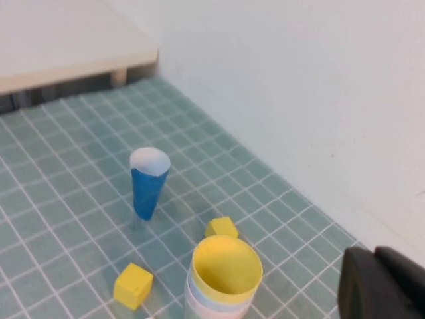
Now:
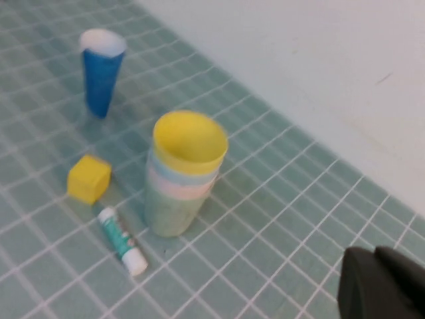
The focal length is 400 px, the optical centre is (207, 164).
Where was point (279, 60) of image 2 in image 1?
[318, 160]
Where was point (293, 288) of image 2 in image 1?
out of view
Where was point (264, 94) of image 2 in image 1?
[303, 189]
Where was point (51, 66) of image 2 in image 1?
[105, 165]
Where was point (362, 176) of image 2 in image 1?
hidden
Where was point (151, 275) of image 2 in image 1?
out of view
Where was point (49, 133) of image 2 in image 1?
[100, 235]
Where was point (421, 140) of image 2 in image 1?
out of view
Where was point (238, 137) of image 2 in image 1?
[277, 236]
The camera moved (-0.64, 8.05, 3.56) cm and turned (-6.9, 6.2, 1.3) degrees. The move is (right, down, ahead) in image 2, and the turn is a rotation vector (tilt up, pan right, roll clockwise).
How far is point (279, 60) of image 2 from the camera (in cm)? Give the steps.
Same point in image 1: (318, 160)
Lens distortion: small
Without the rotation = (318, 160) rotated by (6.9, -6.2, -1.3) degrees = (273, 110)
Shift in y = 110 - 60 = 50 px
Pixels from centre = 110 - 164 = -54 px
Depth = (focal length · move down - pixels from centre · move ahead) / shift = (400 · 8.05 - (-54) · 3.56) / 50 = (3220 - (-192.24)) / 50 = 3412.24 / 50 = 68.2 cm
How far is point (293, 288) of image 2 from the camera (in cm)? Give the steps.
Same point in image 1: out of view, so can't triangulate
Estimated depth ≈ 48.8 cm
